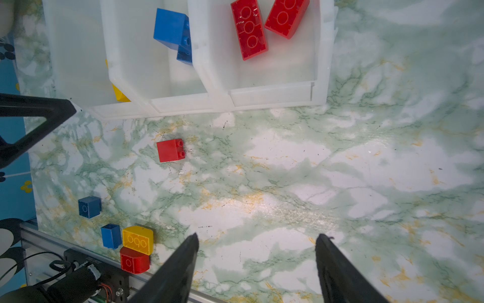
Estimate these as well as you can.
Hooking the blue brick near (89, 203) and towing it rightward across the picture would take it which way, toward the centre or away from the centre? Toward the centre
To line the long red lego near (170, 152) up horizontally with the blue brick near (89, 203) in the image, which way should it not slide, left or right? Right
